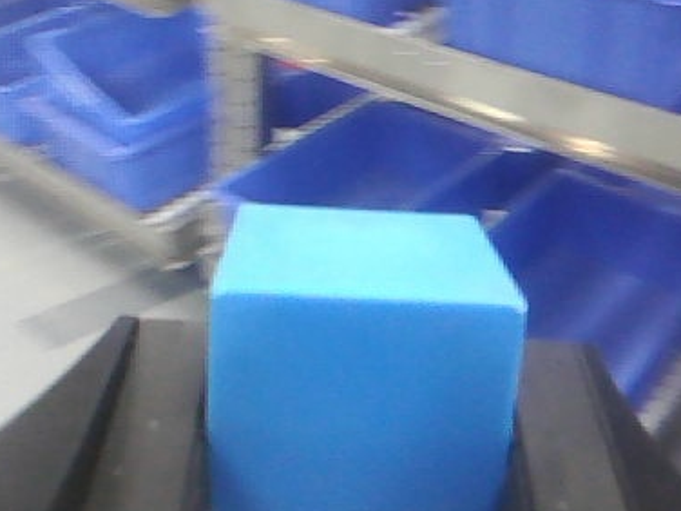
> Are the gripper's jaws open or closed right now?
The jaws are apart, with a block filling the space between them.
> Measure how far the blue block at (368,352) and the surface at (183,209) are from each other. (Unit: meters) Answer in JSON.
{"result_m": 1.82}
> Camera distance of the blue block at (368,352) in meters? Answer in JSON.
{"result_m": 0.10}
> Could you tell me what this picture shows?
A bright blue block sits between dark gripper jaws, with blurry metal shelving and blue plastic bins behind it.
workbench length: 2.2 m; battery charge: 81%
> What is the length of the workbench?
2.2 m
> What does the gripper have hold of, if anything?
It appears to be holding a bright blue block between its dark jaws.
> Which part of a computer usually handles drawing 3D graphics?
The graphics card (GPU)
